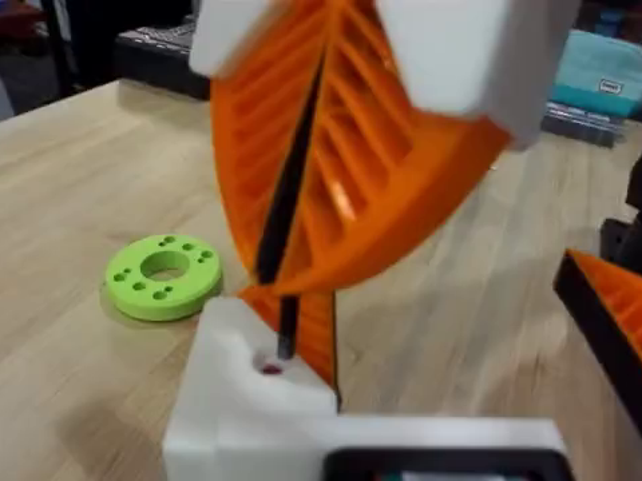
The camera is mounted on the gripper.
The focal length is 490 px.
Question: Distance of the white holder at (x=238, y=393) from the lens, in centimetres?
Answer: 10

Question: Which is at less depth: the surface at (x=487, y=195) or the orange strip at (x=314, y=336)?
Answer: orange strip at (x=314, y=336)

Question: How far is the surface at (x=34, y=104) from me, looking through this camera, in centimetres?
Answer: 250

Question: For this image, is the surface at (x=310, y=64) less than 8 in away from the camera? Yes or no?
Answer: yes

